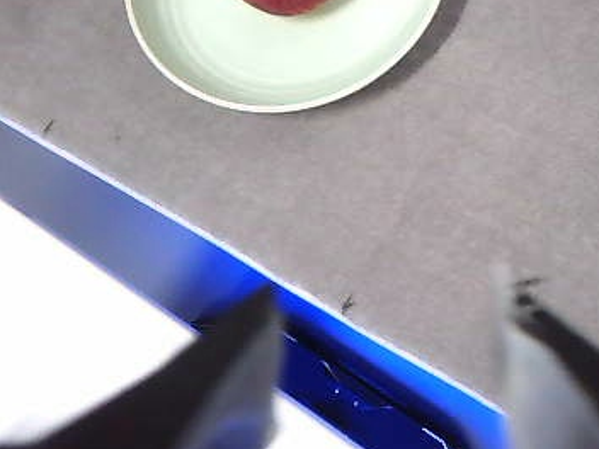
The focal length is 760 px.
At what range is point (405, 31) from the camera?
42.8 cm

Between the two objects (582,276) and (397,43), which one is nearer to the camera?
(582,276)

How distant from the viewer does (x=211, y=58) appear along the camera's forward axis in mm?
465

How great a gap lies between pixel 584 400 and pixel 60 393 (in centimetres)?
40.1

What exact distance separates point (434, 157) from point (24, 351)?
0.255 metres

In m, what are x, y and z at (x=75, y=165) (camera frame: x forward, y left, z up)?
(0.483, 0.134, 0.036)

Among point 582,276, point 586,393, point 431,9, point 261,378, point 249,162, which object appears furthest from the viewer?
point 249,162

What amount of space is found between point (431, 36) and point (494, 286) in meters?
0.153

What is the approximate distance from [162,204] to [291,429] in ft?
0.482

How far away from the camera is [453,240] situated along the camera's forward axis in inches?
16.16

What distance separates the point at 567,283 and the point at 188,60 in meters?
0.254

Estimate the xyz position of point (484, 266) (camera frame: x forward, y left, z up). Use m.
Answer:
(0.403, -0.098, -0.023)

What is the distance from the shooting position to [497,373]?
0.389 metres

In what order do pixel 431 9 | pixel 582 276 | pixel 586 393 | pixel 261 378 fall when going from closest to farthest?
1. pixel 586 393
2. pixel 261 378
3. pixel 582 276
4. pixel 431 9

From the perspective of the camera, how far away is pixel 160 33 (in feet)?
1.532

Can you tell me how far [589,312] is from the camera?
38.4 cm

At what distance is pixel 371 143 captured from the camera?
436 millimetres

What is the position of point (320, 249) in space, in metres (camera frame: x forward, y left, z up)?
(0.428, -0.012, -0.014)

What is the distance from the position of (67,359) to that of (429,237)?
21.3 centimetres

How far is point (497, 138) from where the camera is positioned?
1.368 feet

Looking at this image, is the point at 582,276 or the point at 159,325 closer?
the point at 582,276

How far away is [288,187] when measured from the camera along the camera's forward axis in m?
0.442
